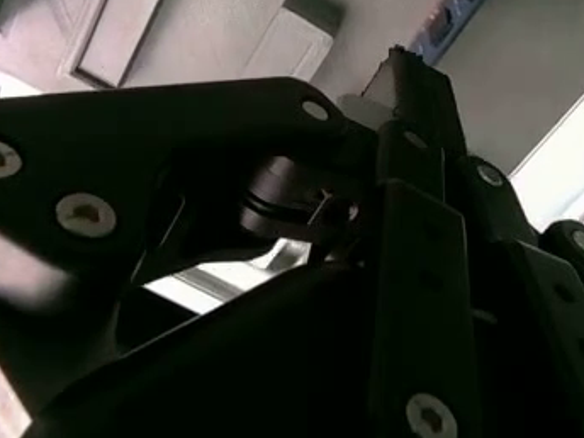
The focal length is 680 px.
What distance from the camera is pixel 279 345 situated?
0.078 metres

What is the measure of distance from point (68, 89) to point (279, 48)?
7.5 cm

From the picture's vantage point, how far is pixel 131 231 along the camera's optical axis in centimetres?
8.0

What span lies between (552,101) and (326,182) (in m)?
0.113

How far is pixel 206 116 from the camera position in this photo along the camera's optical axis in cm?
10.4

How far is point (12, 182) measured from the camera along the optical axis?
7.9 centimetres

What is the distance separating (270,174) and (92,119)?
0.030 meters

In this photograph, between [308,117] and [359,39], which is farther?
[359,39]

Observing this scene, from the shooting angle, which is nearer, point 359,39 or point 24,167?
point 24,167

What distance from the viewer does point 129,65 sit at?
0.204 m

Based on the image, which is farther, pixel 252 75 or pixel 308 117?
pixel 252 75

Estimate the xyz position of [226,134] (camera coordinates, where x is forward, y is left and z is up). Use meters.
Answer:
(0.103, 0.010, 0.013)

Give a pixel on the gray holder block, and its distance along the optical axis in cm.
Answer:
[129,0], 18.7 cm

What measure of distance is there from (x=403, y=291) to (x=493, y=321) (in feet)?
0.068

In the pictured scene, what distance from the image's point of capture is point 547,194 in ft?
0.724

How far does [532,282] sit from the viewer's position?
0.095 m

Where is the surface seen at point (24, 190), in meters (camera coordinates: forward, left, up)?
(0.079, 0.030, 0.003)

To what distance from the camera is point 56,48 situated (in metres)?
0.211
